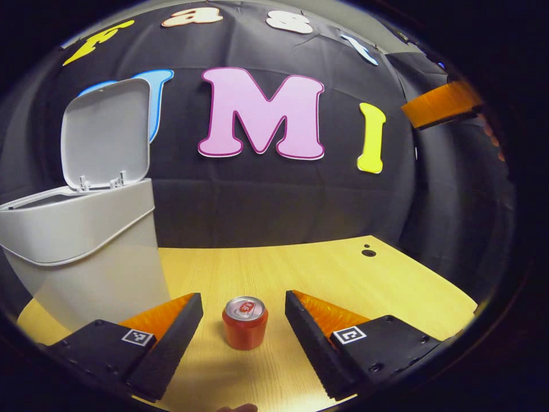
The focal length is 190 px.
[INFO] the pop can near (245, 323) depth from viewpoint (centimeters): 18.7
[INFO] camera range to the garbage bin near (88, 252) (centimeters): 8.3
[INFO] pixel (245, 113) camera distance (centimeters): 41.8
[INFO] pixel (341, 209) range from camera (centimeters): 63.8
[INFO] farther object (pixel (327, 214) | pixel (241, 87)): pixel (327, 214)
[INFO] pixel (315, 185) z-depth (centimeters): 56.7
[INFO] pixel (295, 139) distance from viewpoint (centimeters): 48.7
